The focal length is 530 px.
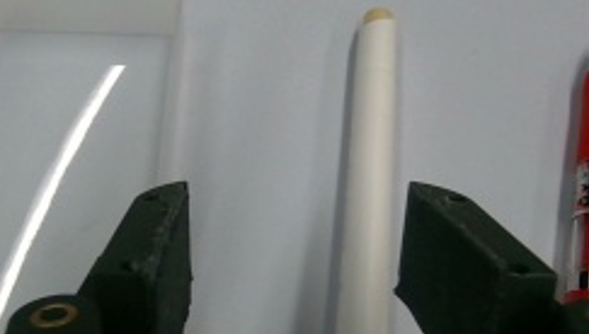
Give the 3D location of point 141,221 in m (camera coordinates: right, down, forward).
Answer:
(-0.025, 0.009, 0.084)

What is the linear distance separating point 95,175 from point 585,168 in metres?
0.15

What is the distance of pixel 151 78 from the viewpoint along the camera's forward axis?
0.572 feet

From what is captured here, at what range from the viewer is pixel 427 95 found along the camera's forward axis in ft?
0.59

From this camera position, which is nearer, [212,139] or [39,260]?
[39,260]

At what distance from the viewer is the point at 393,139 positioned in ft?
0.54

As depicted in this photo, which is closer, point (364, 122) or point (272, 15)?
point (364, 122)

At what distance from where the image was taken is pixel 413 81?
0.18 m

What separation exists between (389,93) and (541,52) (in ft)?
0.22

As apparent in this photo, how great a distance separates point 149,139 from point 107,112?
17 millimetres

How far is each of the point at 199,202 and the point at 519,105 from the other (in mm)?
111

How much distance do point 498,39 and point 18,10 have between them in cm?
16.8

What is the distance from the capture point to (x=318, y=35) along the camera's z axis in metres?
0.19

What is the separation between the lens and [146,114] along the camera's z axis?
16.7 cm

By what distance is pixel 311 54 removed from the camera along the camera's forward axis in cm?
18.6

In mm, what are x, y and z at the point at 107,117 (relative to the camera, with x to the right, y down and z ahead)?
(-60, -16, 165)

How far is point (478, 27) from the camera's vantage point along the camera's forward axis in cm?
19.9

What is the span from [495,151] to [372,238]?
56 millimetres

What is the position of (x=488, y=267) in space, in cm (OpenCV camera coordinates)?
(2.6, 1.4, 7.3)

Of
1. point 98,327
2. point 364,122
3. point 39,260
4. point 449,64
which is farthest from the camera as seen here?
point 449,64

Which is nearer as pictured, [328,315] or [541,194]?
[328,315]

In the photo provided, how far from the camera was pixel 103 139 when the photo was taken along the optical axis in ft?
0.53

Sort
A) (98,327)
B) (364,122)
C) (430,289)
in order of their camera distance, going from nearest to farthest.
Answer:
(98,327) → (430,289) → (364,122)
